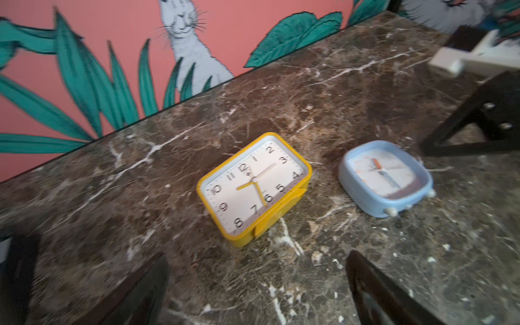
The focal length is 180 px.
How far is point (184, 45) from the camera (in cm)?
37.3
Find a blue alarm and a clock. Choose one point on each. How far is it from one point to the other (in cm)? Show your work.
Blue alarm: at (385, 179), depth ≈ 24.0 cm
Clock: at (248, 192), depth ≈ 25.5 cm
Difference across the image ≈ 18.2 cm
Depth difference = 25.5 - 24.0 = 1.5 cm
Total distance = √(difference across the image² + depth difference²) = √(18.2² + 1.5²) = 18.3 cm
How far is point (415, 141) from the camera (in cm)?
31.4
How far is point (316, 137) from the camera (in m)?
0.333
